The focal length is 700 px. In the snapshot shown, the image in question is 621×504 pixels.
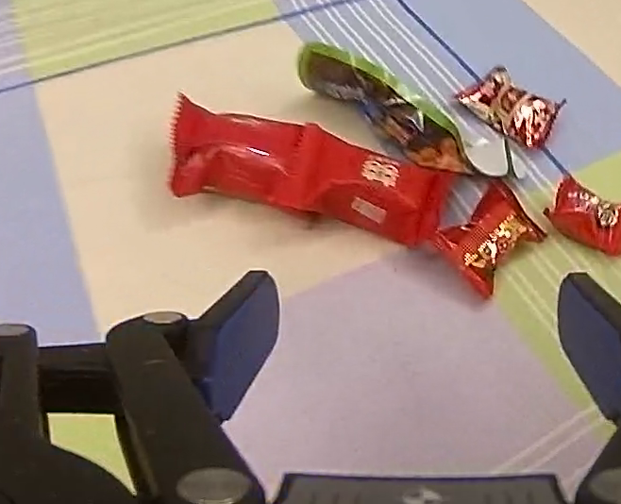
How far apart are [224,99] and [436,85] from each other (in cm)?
11.1

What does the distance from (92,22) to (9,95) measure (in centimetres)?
7.3

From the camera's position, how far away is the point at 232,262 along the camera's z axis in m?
0.28

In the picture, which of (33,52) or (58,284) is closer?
(58,284)

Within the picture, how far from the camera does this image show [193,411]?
0.08 meters

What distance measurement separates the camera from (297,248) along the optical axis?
28.9cm

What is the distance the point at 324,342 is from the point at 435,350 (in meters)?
0.04

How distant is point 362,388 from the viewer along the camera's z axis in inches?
9.84

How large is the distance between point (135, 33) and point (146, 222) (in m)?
0.14

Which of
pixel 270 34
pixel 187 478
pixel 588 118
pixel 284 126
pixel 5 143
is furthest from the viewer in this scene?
pixel 270 34

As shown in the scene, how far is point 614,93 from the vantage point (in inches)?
14.04

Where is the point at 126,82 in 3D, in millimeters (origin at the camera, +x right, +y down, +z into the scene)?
(-96, -83, 349)

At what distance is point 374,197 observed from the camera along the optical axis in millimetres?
276

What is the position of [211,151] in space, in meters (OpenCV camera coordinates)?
(-0.040, -0.039, 0.280)

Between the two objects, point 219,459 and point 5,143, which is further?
point 5,143

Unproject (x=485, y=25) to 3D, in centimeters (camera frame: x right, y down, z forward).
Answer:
(10.3, -13.3, 39.3)

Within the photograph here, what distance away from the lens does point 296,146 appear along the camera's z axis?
0.959 feet

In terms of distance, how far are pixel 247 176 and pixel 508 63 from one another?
17.5 cm

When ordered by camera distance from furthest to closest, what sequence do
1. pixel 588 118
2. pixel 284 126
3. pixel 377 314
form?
pixel 588 118 > pixel 284 126 > pixel 377 314

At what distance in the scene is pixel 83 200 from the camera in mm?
299

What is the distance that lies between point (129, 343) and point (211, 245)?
0.19m

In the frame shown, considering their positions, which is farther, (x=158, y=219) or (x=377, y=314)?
(x=158, y=219)

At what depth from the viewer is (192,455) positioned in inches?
2.86
